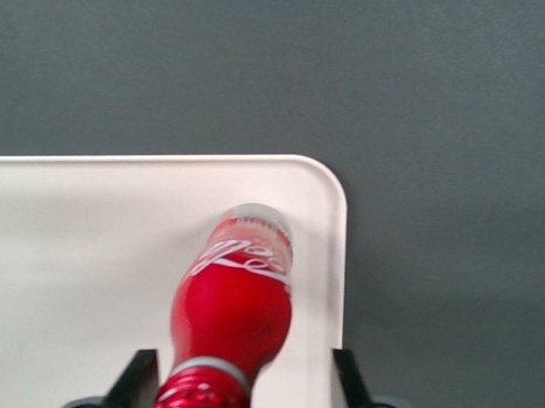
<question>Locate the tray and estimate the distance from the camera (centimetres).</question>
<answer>(29, 273), 30.7 centimeters</answer>
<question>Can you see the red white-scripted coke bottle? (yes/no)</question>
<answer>Yes</answer>
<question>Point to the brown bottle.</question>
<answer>I can't tell, because I don't see any brown bottle.</answer>
